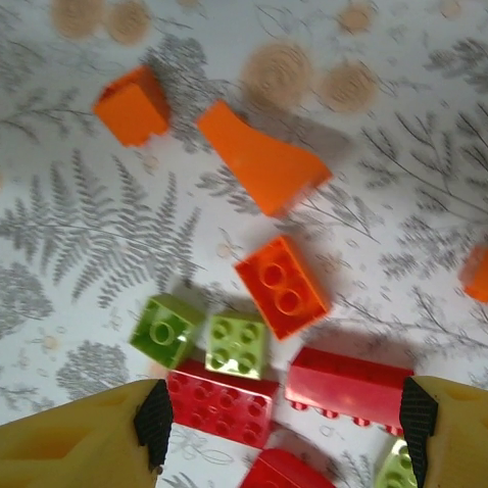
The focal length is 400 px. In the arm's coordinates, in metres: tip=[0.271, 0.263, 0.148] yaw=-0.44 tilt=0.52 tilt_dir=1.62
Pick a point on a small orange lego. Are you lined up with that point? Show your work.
Small orange lego: at (132, 107)
Spot straight below the gripper: (344, 311)
Offset right in the image ≈ -0.114 m
Offset up in the image ≈ 0.115 m
Image right, in the arm's axes = (cos(yaw), sin(yaw)) = (cos(-0.44), sin(-0.44)) = (0.905, -0.426)
Image up, in the arm's axes = (-sin(yaw), cos(yaw)) = (0.426, 0.905)
Move = offset right × image right + offset up × image up = -0.114 × (0.905, -0.426) + 0.115 × (0.426, 0.905) = (-0.054, 0.153) m
Goal = tip + move = (0.271, 0.263) + (-0.054, 0.153) = (0.217, 0.416) m
Distance to move = √((-0.054)² + 0.153²) = 0.162 m
Lined up (within 0.02 m)? 0.162 ≥ 0.02, so no
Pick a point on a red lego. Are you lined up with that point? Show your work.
Red lego: at (230, 407)
Spot straight below the gripper: (344, 311)
Offset right in the image ≈ -0.061 m
Offset up in the image ≈ -0.052 m
Image right, in the arm's axes = (cos(yaw), sin(yaw)) = (cos(-0.44), sin(-0.44)) = (0.905, -0.426)
Image up, in the arm's axes = (-sin(yaw), cos(yaw)) = (0.426, 0.905)
Move = offset right × image right + offset up × image up = -0.061 × (0.905, -0.426) + (-0.052) × (0.426, 0.905) = (-0.077, -0.021) m
Goal = tip + move = (0.271, 0.263) + (-0.077, -0.021) = (0.194, 0.242) m
Distance to move = √((-0.077)² + (-0.021)²) = 0.080 m
Lined up (within 0.02 m)? 0.080 ≥ 0.02, so no
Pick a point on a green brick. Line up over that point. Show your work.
Green brick: at (166, 331)
Spot straight below the gripper: (344, 311)
Offset right in the image ≈ -0.101 m
Offset up in the image ≈ -0.012 m
Image right, in the arm's axes = (cos(yaw), sin(yaw)) = (cos(-0.44), sin(-0.44)) = (0.905, -0.426)
Image up, in the arm's axes = (-sin(yaw), cos(yaw)) = (0.426, 0.905)
Move = offset right × image right + offset up × image up = -0.101 × (0.905, -0.426) + (-0.012) × (0.426, 0.905) = (-0.097, 0.032) m
Goal = tip + move = (0.271, 0.263) + (-0.097, 0.032) = (0.174, 0.295) m
Distance to move = √((-0.097)² + 0.032²) = 0.102 m
Lined up before moving (within 0.02 m)? 0.102 ≥ 0.02, so no
